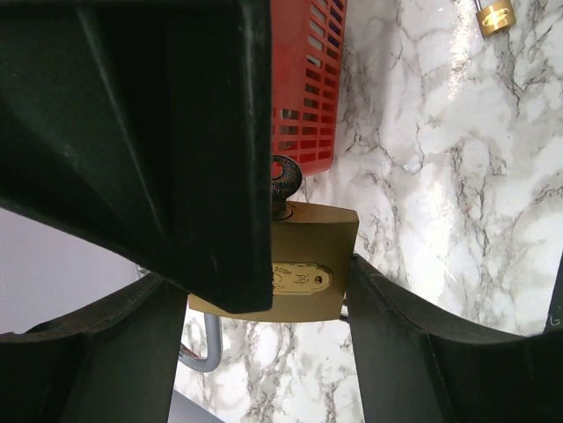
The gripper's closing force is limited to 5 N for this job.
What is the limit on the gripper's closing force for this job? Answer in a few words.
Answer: 5 N
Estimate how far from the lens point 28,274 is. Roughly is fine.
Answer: 58cm
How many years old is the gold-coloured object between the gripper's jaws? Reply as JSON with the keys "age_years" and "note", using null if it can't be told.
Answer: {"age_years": null, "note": "The object's age can't be told from the photo."}
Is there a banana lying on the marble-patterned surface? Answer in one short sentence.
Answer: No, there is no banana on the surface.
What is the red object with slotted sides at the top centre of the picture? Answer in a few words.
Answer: A red plastic basket
